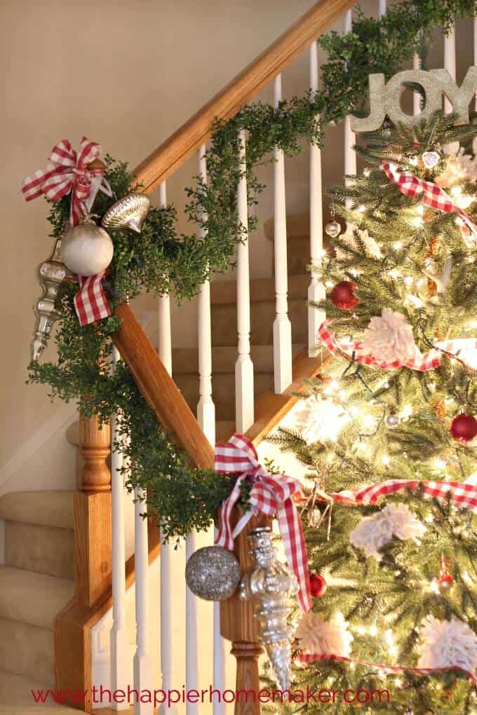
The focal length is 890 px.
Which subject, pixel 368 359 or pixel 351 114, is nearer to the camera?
pixel 368 359

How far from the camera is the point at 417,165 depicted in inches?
77.6

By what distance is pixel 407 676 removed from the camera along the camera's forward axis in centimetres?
183

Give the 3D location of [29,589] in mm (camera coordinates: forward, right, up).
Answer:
(2598, -614, -682)

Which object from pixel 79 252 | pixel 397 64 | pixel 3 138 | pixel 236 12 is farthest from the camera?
pixel 236 12

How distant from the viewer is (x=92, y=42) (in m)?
3.40

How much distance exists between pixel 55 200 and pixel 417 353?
0.88 m

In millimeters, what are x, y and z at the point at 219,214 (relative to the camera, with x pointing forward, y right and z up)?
(2219, -47, 360)

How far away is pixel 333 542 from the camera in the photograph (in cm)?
194

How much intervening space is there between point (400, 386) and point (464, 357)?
0.15 metres

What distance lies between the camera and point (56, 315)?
6.56 feet

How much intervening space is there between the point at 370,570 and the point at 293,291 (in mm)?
1357

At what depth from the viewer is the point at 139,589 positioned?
213 cm

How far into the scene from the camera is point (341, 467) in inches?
77.3

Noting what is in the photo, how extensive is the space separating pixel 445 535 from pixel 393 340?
0.42 meters

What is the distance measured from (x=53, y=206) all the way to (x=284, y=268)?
0.66 meters

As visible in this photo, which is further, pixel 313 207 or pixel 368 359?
pixel 313 207

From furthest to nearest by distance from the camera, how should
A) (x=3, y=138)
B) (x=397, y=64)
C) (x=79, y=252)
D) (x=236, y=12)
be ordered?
1. (x=236, y=12)
2. (x=3, y=138)
3. (x=397, y=64)
4. (x=79, y=252)

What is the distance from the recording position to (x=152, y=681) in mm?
2160

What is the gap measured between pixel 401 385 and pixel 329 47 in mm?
948

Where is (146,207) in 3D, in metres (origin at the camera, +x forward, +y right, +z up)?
(2.00, -0.21, 0.34)

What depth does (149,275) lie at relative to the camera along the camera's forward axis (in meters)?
2.05
